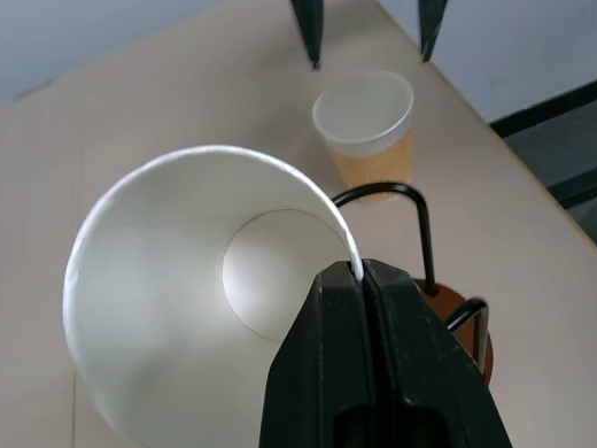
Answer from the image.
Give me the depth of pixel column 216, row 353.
Approx. 149 mm.

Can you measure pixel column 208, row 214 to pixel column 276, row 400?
Approx. 89 mm.

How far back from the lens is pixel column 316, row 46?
Approx. 177 mm.

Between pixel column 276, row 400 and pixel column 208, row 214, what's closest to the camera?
Pixel column 276, row 400.

